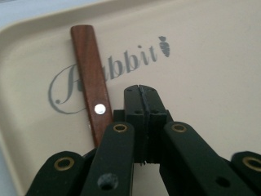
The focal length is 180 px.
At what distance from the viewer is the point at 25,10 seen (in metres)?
0.128

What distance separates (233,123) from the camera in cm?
13.4

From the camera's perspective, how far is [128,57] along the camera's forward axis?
132 mm

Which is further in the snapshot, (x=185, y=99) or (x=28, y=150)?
(x=185, y=99)

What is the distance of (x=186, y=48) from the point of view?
150 millimetres

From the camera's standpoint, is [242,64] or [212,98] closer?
[212,98]

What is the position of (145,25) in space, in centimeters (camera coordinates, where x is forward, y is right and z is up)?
(14.8, 1.2, 6.0)

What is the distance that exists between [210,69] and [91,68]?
97 millimetres

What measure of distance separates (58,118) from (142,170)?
0.196ft

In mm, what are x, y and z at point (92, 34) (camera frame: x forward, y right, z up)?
(120, -26, 43)

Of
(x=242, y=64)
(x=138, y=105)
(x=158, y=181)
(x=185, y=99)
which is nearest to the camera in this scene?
(x=138, y=105)

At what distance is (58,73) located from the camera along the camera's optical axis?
113mm

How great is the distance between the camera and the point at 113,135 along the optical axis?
0.219 feet

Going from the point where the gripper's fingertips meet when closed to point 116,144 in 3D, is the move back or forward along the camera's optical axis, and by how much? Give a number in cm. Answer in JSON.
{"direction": "back", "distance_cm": 5.0}

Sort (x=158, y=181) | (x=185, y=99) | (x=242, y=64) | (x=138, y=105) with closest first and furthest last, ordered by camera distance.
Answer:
(x=138, y=105) → (x=158, y=181) → (x=185, y=99) → (x=242, y=64)

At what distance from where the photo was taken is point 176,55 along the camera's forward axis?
144mm

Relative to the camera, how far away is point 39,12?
13.1 centimetres

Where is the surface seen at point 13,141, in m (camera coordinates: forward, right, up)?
(0.089, -0.062, -0.023)

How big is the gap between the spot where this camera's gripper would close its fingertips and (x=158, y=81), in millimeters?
29

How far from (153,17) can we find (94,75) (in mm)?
81

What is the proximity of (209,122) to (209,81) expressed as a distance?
3.4 cm

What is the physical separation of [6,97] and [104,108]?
0.190 feet

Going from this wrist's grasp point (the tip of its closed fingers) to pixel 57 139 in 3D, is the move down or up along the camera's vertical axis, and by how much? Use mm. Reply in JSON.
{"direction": "down", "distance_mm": 22}

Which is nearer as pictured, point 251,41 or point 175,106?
point 175,106

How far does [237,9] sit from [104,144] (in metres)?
0.206

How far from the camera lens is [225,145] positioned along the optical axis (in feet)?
0.412

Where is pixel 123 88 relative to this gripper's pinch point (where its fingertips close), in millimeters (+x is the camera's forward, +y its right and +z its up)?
(10, -9, 8)
